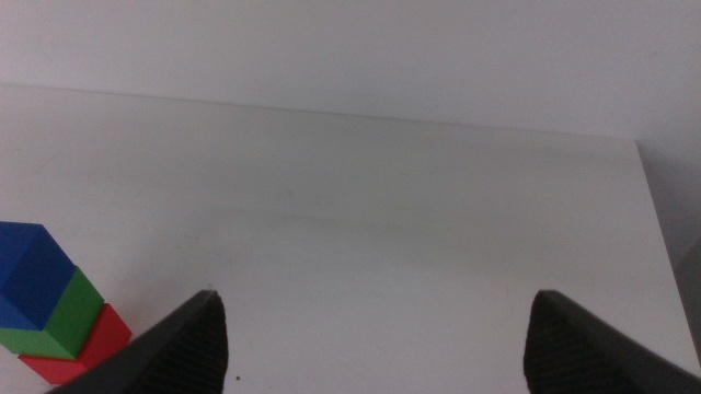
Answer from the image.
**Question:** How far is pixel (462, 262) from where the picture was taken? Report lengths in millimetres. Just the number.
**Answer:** 472

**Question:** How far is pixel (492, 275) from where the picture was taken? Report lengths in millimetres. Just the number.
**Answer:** 461

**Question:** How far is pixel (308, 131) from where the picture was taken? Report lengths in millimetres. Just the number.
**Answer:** 614

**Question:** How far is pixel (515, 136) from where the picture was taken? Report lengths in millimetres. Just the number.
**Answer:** 595

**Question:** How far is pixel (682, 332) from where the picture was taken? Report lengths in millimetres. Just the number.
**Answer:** 413

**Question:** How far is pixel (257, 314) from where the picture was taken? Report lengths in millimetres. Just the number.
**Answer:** 439

